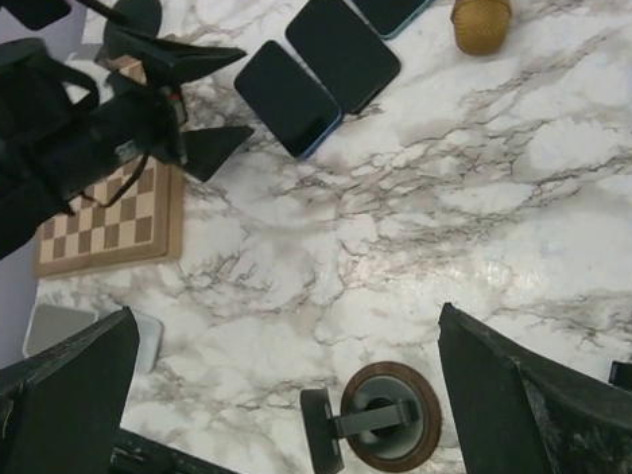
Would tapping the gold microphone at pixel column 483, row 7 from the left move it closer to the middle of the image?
no
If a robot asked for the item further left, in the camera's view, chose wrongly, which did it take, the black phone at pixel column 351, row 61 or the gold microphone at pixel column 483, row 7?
the gold microphone
